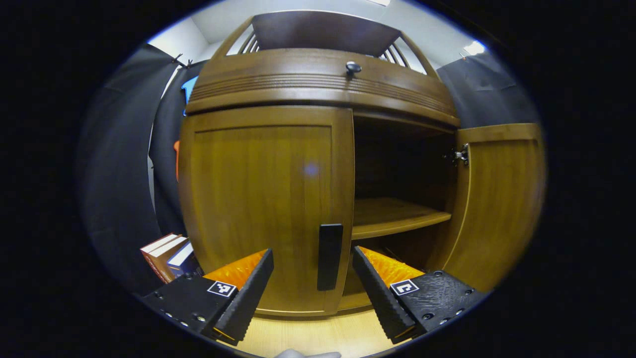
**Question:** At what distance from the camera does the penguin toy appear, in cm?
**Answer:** I can't see the penguin toy here.

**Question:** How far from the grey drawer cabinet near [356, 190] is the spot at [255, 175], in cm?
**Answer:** I can't answer that: there isn't a grey drawer cabinet in the photo.

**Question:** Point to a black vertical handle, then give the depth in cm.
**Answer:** [329, 256], 20.1 cm

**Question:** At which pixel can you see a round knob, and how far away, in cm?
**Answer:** [353, 67], 18.9 cm

